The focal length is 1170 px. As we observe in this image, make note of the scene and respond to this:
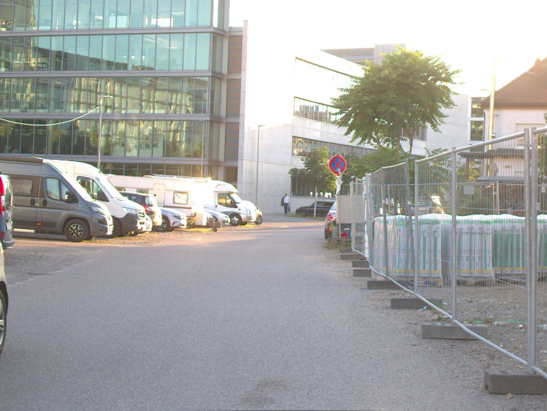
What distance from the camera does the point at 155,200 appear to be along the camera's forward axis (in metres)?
48.2

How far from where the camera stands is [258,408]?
830 centimetres

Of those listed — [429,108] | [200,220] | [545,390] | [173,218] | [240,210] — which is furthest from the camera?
[240,210]

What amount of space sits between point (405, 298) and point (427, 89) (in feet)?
67.7

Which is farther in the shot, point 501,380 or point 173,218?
point 173,218

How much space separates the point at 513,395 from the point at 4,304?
14.6 ft

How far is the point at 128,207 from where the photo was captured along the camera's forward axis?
1597 inches

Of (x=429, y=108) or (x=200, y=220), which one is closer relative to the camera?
(x=429, y=108)

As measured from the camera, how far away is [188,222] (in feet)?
167

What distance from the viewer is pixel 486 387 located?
30.4 feet

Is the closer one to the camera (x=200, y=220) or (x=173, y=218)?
(x=173, y=218)

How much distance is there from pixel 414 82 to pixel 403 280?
19551mm

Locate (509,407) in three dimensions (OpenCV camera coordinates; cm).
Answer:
(171, 145, 847)

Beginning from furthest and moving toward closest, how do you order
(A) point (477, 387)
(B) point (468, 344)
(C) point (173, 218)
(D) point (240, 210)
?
(D) point (240, 210), (C) point (173, 218), (B) point (468, 344), (A) point (477, 387)

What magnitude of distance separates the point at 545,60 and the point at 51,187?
1121 inches

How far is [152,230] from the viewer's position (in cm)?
4352

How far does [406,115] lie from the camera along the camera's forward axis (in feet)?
121

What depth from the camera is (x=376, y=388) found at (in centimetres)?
915

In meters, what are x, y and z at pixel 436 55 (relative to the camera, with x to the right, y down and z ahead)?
(5.33, -4.85, 38.21)

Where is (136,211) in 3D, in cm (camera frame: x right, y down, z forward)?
(-474, 20, 4058)

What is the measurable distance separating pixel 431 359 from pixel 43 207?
1071 inches

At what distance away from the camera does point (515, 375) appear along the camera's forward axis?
9.88m

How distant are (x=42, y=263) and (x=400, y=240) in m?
8.83
